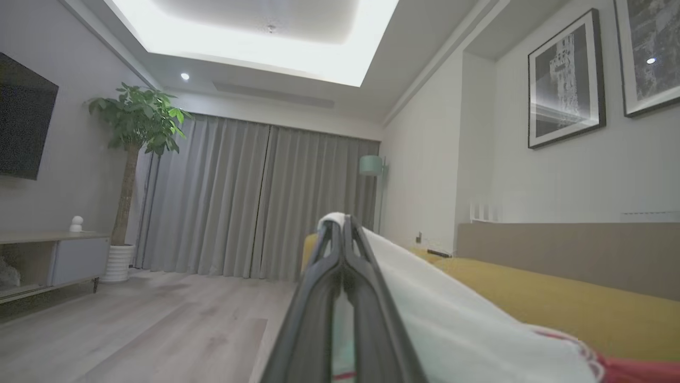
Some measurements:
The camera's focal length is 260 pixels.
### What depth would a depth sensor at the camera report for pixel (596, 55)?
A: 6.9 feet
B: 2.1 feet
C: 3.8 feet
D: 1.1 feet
C

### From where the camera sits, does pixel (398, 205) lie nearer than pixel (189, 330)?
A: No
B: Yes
A

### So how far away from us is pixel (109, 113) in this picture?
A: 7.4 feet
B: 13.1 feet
A

